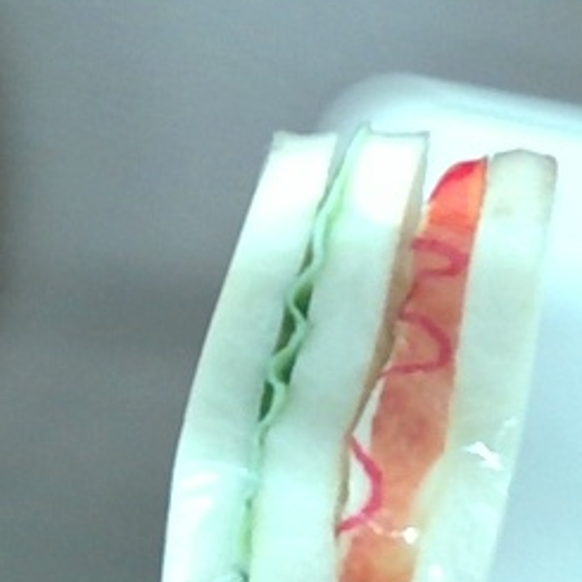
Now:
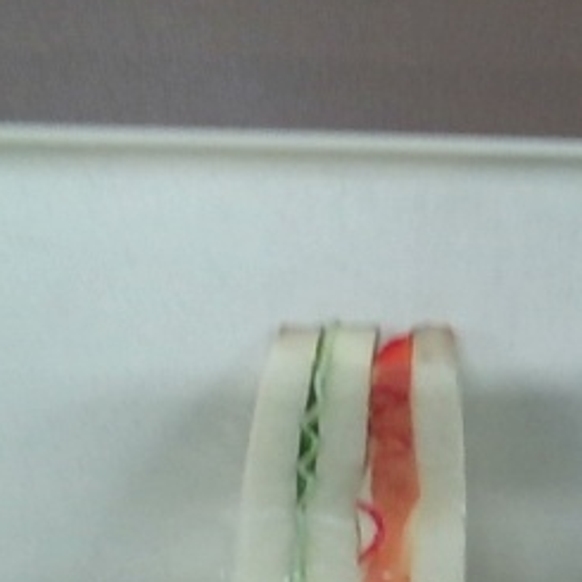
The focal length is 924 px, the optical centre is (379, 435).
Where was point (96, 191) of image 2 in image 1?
out of view
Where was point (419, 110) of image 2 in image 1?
out of view
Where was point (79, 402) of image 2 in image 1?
[564, 298]
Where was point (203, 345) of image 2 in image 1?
out of view
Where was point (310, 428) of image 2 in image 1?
moved
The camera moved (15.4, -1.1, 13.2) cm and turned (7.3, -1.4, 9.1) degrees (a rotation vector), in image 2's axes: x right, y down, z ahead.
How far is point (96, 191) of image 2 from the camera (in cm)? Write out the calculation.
In image 1: out of view, so can't triangulate
Depth ≈ 22.7 cm
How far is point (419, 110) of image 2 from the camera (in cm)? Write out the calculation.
In image 1: out of view, so can't triangulate
Depth ≈ 22.9 cm
